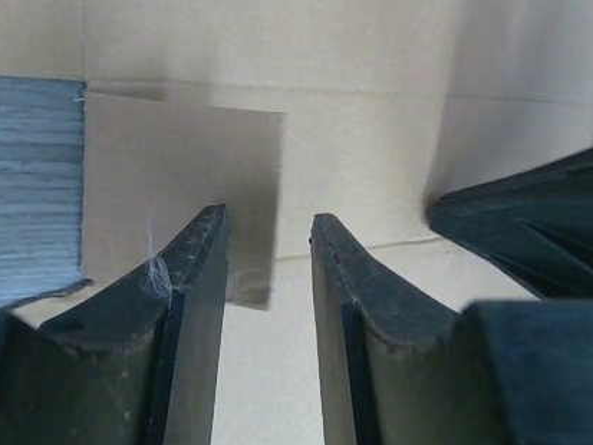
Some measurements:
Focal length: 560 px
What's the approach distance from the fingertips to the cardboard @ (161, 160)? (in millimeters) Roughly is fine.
approx. 17mm
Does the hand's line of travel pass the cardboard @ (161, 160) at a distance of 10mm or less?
no
